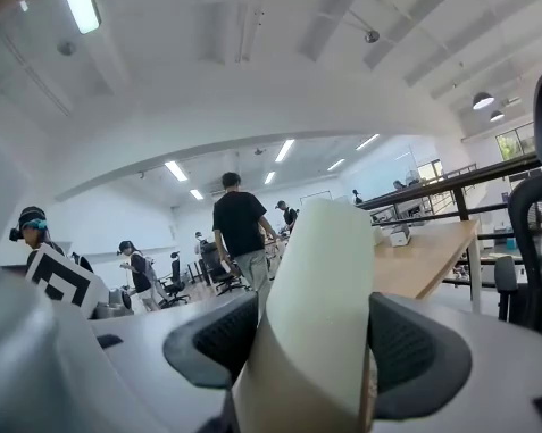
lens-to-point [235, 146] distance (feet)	6.8
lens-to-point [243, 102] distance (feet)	6.6
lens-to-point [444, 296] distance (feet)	2.9
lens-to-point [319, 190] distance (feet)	20.1
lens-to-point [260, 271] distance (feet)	5.8
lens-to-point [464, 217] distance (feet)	2.1
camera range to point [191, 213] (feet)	21.7
